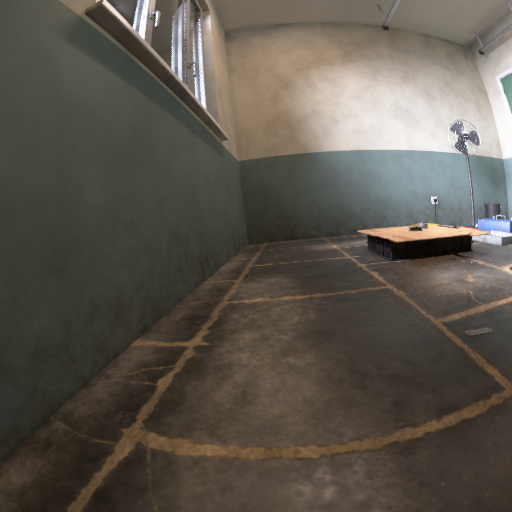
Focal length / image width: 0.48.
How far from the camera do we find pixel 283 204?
244.6 centimetres

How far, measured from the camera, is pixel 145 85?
66.5cm

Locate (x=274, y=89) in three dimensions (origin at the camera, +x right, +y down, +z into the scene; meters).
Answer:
(0.203, -1.823, 2.229)

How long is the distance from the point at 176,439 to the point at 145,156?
2.557ft

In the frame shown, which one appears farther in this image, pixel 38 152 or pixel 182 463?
pixel 38 152

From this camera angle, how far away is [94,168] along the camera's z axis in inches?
18.51

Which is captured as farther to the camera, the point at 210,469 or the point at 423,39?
the point at 423,39

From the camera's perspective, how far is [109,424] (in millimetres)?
275

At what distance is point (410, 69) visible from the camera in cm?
193.2

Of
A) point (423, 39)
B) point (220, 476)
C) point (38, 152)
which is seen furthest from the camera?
point (423, 39)

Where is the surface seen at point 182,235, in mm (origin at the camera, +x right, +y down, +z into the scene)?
(-305, -85, 975)

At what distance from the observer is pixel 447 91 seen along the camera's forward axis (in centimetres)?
189.9

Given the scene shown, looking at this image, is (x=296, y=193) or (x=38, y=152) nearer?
(x=38, y=152)

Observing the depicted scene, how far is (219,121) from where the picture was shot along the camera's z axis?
5.662 ft

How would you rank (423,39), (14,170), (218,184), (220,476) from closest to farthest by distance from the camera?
(220,476) < (14,170) < (218,184) < (423,39)

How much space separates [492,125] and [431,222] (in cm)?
193.8

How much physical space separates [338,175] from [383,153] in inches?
23.43

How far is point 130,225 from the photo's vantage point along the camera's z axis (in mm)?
623

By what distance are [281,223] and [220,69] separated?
5.597 ft

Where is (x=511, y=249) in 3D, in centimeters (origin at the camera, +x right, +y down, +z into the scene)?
(155.6, -4.0, 89.3)

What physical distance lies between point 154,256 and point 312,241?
1.744m

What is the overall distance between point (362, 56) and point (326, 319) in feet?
10.108

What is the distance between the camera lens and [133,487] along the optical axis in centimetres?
17.0
